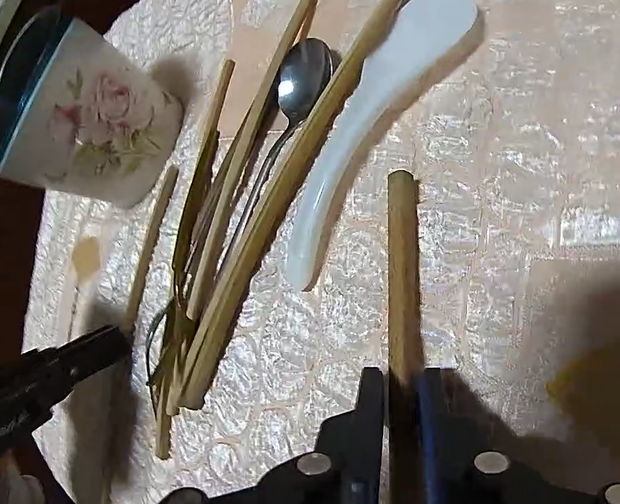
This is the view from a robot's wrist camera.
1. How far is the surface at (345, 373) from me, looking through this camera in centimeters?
approximately 14.2 centimeters
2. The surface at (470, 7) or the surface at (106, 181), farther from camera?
the surface at (106, 181)
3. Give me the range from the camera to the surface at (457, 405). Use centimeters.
approximately 11.4 centimeters
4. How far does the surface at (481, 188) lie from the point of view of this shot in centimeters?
approximately 13.0 centimeters
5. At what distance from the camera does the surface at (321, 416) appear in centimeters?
approximately 14.3 centimeters
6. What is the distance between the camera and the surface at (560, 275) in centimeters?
approximately 10.5 centimeters
